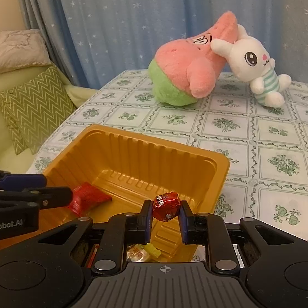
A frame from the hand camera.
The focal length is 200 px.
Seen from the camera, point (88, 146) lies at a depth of thirty centimetres.
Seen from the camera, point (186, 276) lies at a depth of five centimetres.
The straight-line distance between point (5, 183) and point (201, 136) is thirty centimetres.
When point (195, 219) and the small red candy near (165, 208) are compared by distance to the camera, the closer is point (195, 219).
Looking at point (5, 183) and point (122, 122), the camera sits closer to point (5, 183).
